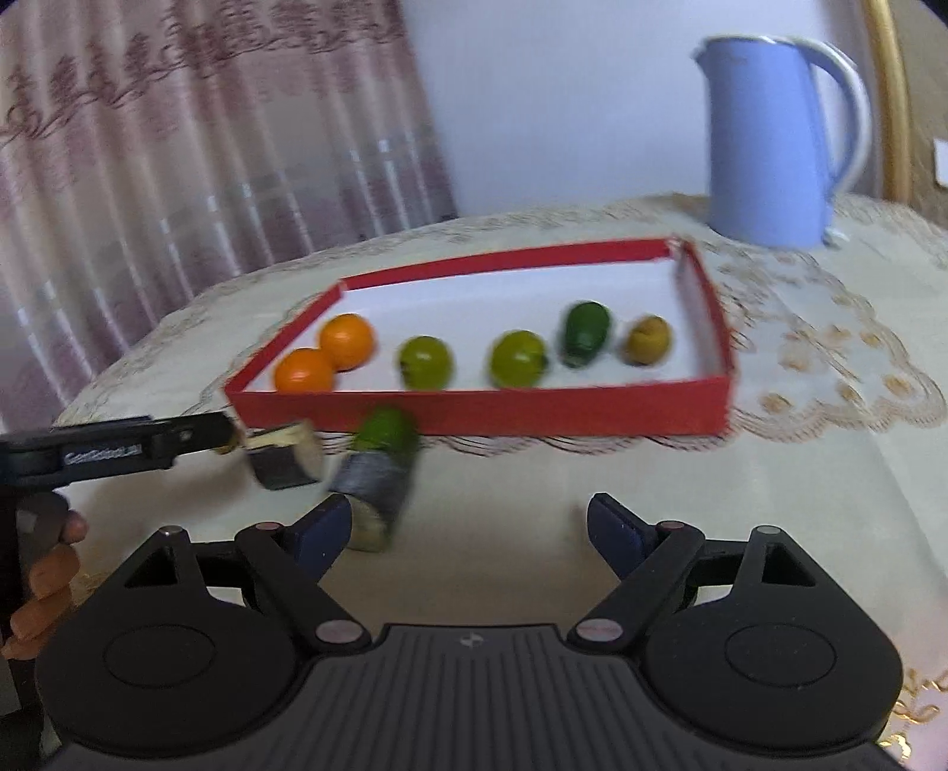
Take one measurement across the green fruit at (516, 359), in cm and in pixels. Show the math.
Real size: about 3.2 cm
Endpoints: (490, 359), (548, 359)
Size in the image = 548 - 490 = 58 px
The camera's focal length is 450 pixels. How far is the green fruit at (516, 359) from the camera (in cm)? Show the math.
Depth = focal length * real size / size in the image = 450 * 3.2 / 58 = 24.8 cm
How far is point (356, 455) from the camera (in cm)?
18.6
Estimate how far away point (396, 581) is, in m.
0.167
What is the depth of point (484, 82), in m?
1.006
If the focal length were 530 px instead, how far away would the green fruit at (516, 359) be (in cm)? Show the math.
Depth = focal length * real size / size in the image = 530 * 3.2 / 58 = 29.2 cm
